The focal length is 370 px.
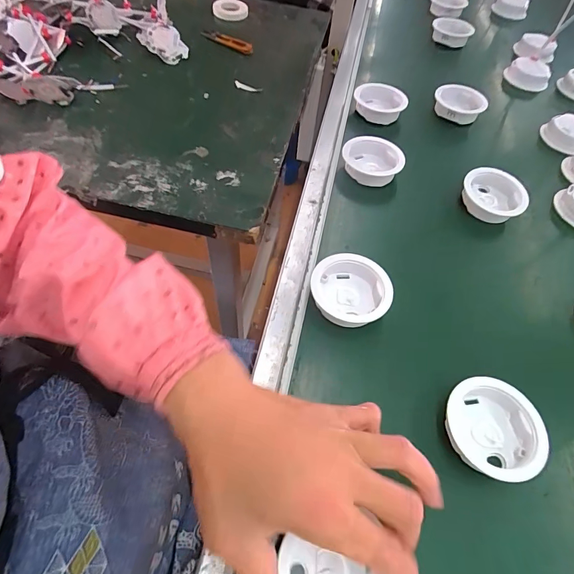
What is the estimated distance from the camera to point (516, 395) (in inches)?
11.25

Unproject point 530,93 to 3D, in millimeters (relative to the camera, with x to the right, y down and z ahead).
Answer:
(408, -325, 594)

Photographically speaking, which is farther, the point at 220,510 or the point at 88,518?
the point at 88,518

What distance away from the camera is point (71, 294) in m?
0.24

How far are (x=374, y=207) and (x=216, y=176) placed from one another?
197 mm

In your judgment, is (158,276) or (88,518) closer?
(158,276)

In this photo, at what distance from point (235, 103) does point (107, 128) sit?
17.8 cm

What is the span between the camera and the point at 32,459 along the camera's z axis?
29.4 centimetres

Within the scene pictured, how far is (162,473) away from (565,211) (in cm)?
53.4

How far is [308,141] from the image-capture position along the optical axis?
2.749ft

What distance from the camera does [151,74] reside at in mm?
560

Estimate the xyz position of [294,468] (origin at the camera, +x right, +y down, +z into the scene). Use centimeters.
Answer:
(0.4, 9.3, 19.1)

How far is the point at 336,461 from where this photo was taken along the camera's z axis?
8.02 inches

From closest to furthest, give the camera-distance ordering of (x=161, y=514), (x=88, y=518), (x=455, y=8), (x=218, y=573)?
(x=218, y=573) → (x=88, y=518) → (x=161, y=514) → (x=455, y=8)

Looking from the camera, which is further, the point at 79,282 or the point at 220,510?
the point at 79,282

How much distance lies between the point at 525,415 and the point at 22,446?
1.285ft

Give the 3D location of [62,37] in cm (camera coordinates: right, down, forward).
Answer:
(-33.1, -36.9, 54.6)

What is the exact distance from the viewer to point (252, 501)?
0.19 meters

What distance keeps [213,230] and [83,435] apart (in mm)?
236

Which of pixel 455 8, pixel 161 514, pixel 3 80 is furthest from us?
pixel 455 8

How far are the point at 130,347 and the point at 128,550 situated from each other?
0.668 feet

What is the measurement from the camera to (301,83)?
2.157 feet

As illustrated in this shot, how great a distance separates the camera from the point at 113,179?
1.435ft
